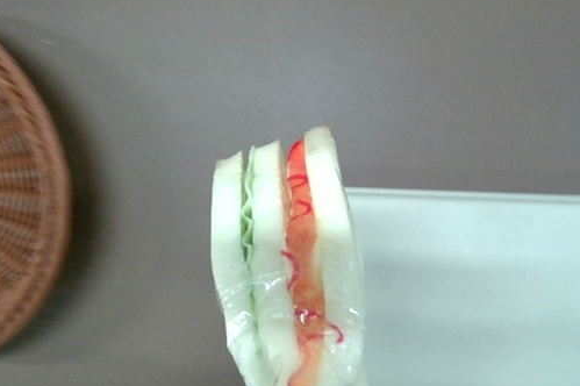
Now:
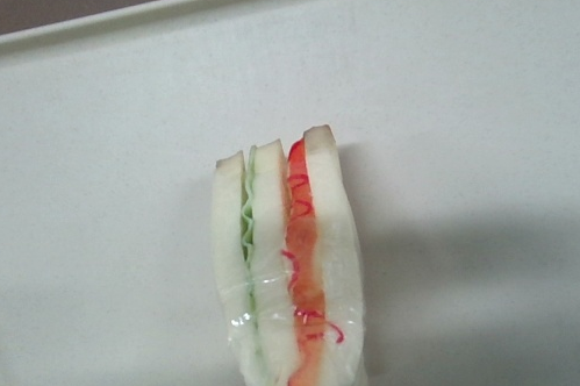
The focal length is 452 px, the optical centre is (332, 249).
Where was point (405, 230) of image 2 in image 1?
[531, 323]
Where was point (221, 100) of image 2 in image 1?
[457, 239]
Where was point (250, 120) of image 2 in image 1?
[469, 252]
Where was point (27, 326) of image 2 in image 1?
hidden
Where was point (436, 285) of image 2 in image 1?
[539, 354]
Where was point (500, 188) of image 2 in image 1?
out of view
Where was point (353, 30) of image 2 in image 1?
[533, 221]
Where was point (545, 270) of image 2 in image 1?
out of view
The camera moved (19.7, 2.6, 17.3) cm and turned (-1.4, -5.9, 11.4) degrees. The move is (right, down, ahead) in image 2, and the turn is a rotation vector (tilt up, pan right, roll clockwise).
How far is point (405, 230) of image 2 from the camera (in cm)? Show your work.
In image 1: (531, 323)
Lens distortion: small
Without the rotation = (531, 323) rotated by (1.4, 5.9, -11.4) degrees = (599, 268)
Parallax in x = 599 - 405 = 194 px
Pixels from centre = 599 - 332 = 267 px
Depth = (focal length * move right - pixels from centre * move ahead) / parallax = (452 * 19.7 - 267 * 17.3) / 194 = (8904.4 - 4619.1) / 194 = 4285.3 / 194 = 22.1 cm
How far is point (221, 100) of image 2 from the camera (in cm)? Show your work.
In image 1: (457, 239)
Lens distortion: small
Without the rotation = (457, 239) rotated by (1.4, 5.9, -11.4) degrees = (503, 197)
Parallax in x = 503 - 221 = 282 px
Pixels from centre = 503 - 332 = 171 px
Depth = (focal length * move right - pixels from centre * move ahead) / parallax = (452 * 19.7 - 171 * 17.3) / 282 = (8904.4 - 2958.3) / 282 = 5946.1 / 282 = 21.1 cm
